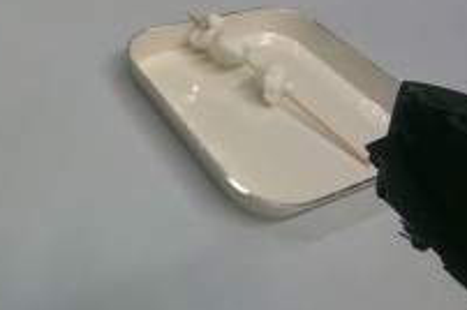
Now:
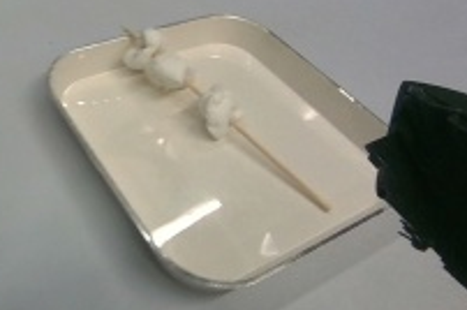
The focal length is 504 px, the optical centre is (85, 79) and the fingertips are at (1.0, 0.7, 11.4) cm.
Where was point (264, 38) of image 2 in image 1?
[312, 28]
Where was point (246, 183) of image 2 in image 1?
[299, 141]
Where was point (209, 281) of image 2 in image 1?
[275, 202]
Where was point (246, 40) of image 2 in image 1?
[294, 30]
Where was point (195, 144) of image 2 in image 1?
[253, 110]
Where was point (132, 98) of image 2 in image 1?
[197, 72]
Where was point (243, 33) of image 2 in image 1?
[292, 24]
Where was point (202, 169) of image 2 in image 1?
[260, 130]
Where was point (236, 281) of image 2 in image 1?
[298, 204]
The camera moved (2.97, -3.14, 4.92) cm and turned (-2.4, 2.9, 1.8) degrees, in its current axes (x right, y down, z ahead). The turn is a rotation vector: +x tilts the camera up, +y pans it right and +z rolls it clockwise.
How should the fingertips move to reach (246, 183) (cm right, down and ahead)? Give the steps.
Same point in image 1: (299, 141)
Lens distortion: small
Without the rotation = (299, 141) rotated by (2.4, -2.9, -1.8) degrees = (270, 112)
Parallax in y = 112 - 183 = -71 px
Pixels from centre = 112 - 79 = 33 px
Depth = (focal length × move down - pixels from centre × move ahead) / parallax = (504 × (-3.14) - 33 × 4.92) / (-71) = (-1582.56 - 162.36) / (-71) = -1744.92 / (-71) = 24.6 cm
Right of the camera = (x - centre x) × depth / focal length = (246 - 85) × 24.6 / 504 = 7.9 cm
Down from the camera = (y - centre y) × depth / focal length = (183 - 79) × 24.6 / 504 = 5.1 cm
From the fingertips = (right, down, depth) - fingertips = (7.9, 5.1, 24.6) - (1.0, 0.7, 11.4) = (6.9, 4.4, 13.2) cm
Between the fingers? no
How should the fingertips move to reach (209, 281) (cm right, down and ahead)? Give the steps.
Same point in image 1: (275, 202)
Lens distortion: small
Without the rotation = (275, 202) rotated by (2.4, -2.9, -1.8) degrees = (248, 172)
Parallax in y = 172 - 281 = -109 px
Pixels from centre = 172 - 79 = 93 px
Depth = (focal length × move down - pixels from centre × move ahead) / parallax = (504 × (-3.14) - 93 × 4.92) / (-109) = (-1582.56 - 457.56) / (-109) = -2040.12 / (-109) = 18.7 cm
Right of the camera = (x - centre x) × depth / focal length = (209 - 85) × 18.7 / 504 = 4.6 cm
Down from the camera = (y - centre y) × depth / focal length = (281 - 79) × 18.7 / 504 = 7.5 cm
From the fingertips = (right, down, depth) - fingertips = (4.6, 7.5, 18.7) - (1.0, 0.7, 11.4) = (3.6, 6.8, 7.3) cm
Between the fingers? no
